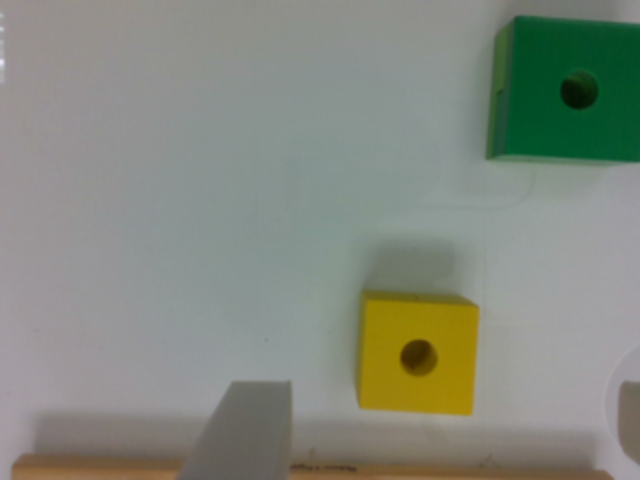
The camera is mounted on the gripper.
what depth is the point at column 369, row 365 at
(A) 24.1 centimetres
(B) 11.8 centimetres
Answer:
(A) 24.1 centimetres
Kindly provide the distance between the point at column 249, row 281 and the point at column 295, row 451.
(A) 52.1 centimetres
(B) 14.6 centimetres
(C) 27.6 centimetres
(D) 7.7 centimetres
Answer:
(D) 7.7 centimetres
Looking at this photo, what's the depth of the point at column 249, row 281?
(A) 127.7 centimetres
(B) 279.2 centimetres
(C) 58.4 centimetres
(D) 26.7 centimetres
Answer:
(D) 26.7 centimetres
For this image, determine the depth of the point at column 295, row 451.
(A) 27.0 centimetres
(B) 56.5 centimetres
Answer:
(A) 27.0 centimetres
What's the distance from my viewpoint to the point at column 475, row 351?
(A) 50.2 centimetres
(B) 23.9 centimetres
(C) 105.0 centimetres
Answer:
(B) 23.9 centimetres
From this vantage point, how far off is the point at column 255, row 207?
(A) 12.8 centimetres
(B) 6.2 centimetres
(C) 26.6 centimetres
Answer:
(C) 26.6 centimetres
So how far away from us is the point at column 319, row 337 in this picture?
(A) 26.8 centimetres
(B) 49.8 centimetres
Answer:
(A) 26.8 centimetres
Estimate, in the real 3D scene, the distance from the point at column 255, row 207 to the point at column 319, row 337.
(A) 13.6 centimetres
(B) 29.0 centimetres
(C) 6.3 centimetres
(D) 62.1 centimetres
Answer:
(C) 6.3 centimetres
